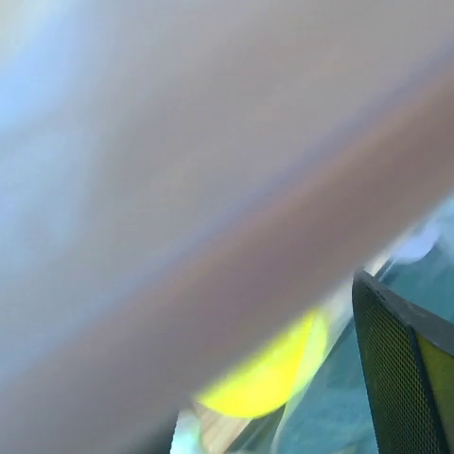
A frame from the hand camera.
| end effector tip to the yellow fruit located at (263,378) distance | 0.13 m |
